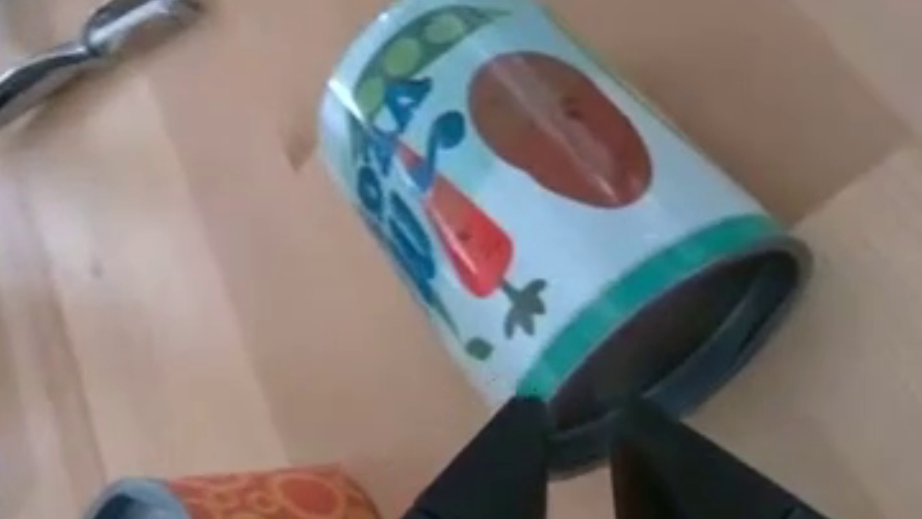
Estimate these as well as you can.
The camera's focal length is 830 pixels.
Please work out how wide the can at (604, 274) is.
Around 2 inches

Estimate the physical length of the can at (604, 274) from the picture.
Around 4 inches

